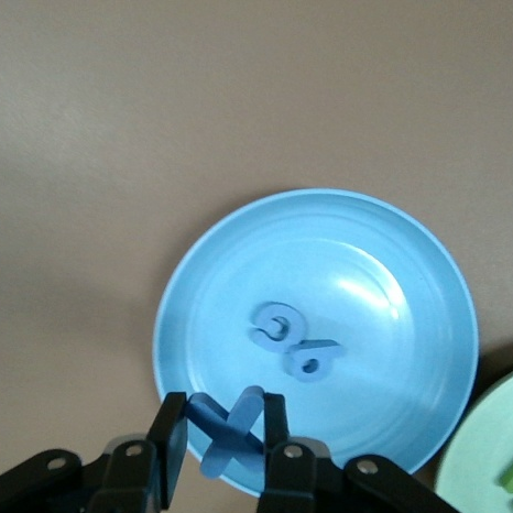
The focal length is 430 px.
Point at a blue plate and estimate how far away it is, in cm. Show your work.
Position in the image: (375, 286)
Endpoints: (180, 263), (474, 377)
Size in pixels = sqrt((474 - 180)**2 + (377 - 263)**2) = 315 px
Actual size ~ 19.0 cm
Distance = focal length * actual size / size in pixels = 430 * 19.0 / 315 = 25.9 cm
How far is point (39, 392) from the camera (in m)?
0.282
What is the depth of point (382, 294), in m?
0.276
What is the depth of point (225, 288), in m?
0.272
